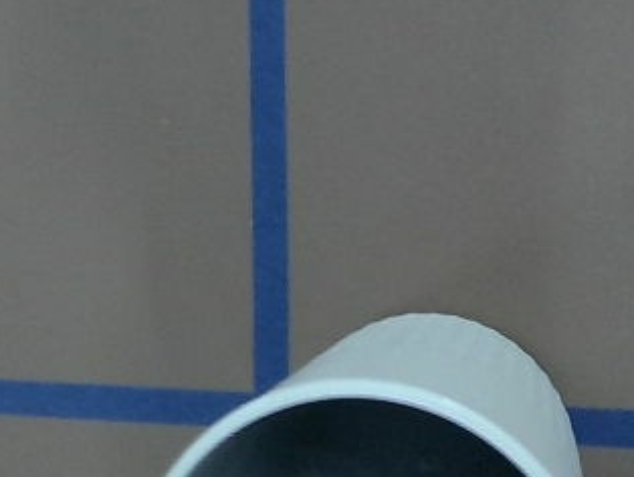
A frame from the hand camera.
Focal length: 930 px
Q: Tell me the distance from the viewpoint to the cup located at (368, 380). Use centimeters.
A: 15.7 cm.
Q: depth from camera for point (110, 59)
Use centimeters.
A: 26.3 cm.
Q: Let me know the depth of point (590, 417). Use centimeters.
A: 24.0 cm.
